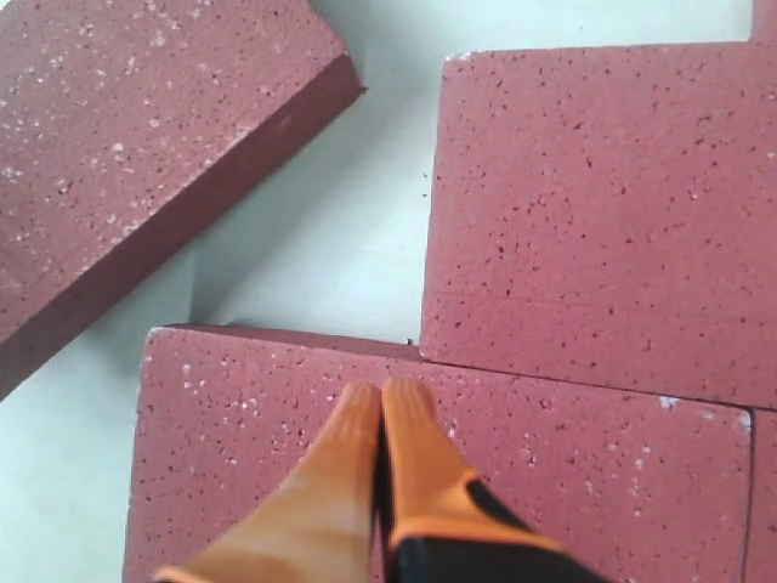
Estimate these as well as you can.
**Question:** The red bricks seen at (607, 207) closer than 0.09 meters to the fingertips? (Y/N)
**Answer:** N

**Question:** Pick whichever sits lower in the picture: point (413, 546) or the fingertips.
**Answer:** point (413, 546)

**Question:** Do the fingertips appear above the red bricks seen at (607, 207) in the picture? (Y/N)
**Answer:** N

